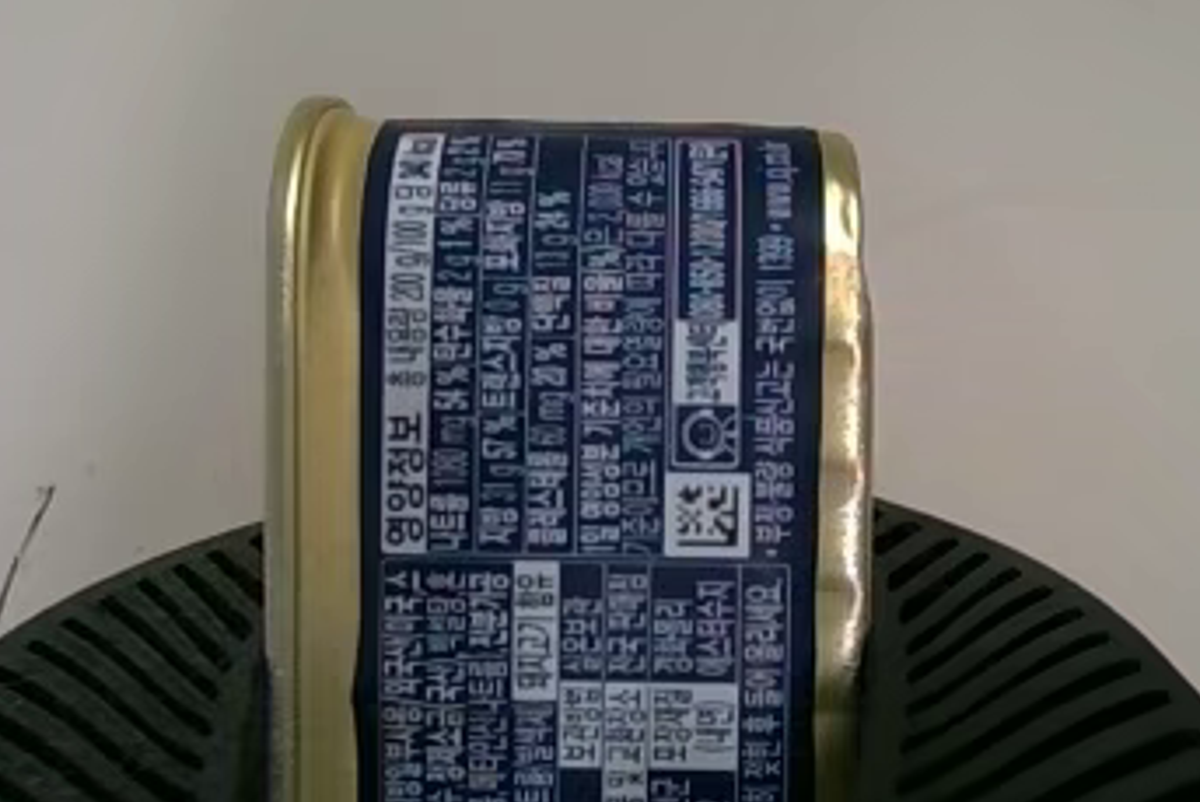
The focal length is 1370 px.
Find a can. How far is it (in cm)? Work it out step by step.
Position in the image: (575, 362)
Edges: (267, 628), (865, 628)
Span in pixels = 865 − 267 = 598 px
Actual span ≈ 4.6 cm
Distance from the camera = focal length × actual span / span in pixels = 1370 × 4.6 / 598 = 10.5 cm
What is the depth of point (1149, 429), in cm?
20.1
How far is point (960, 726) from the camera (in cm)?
9.9
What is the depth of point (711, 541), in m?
0.106
